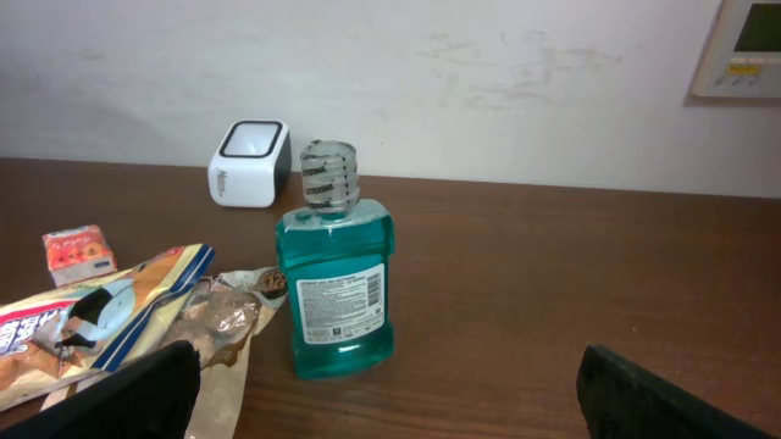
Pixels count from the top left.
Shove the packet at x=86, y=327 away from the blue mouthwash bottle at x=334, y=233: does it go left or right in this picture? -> left
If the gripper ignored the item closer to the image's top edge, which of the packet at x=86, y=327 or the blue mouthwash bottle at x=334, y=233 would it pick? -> the packet
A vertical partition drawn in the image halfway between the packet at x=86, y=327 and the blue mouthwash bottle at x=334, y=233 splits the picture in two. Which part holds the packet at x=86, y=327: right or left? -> left
